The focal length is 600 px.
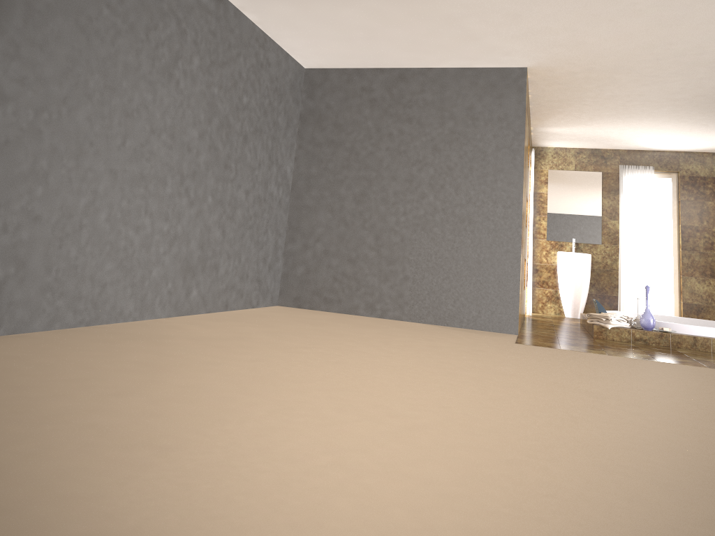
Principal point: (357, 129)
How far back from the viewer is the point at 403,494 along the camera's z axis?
1399 mm

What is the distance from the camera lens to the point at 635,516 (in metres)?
1.40

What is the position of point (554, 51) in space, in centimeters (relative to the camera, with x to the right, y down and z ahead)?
(176, -70, 540)

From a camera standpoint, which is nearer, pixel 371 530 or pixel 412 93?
pixel 371 530

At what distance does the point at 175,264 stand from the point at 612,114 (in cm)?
536

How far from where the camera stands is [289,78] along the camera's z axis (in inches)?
243

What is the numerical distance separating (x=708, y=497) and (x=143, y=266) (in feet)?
11.0

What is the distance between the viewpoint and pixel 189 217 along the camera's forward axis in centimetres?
449

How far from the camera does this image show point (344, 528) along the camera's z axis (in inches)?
47.0

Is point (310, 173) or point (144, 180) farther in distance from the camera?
point (310, 173)

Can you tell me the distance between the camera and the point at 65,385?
2.10m

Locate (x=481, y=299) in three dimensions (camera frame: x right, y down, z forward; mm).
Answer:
(1132, 1557, 5509)

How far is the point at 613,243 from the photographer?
28.9 ft

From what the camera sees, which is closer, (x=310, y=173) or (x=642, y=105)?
(x=310, y=173)

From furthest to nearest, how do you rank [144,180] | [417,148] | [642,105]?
[642,105]
[417,148]
[144,180]

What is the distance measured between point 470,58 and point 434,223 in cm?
162

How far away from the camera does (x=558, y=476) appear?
1.63 meters

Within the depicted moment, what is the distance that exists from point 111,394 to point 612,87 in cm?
562

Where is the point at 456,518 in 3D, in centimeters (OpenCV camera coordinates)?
(21, 83, 129)

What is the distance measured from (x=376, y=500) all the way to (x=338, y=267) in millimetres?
4645

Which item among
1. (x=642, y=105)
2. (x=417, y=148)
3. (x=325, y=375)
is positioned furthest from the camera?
(x=642, y=105)

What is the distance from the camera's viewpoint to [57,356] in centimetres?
257

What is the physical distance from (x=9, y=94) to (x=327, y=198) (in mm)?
3601
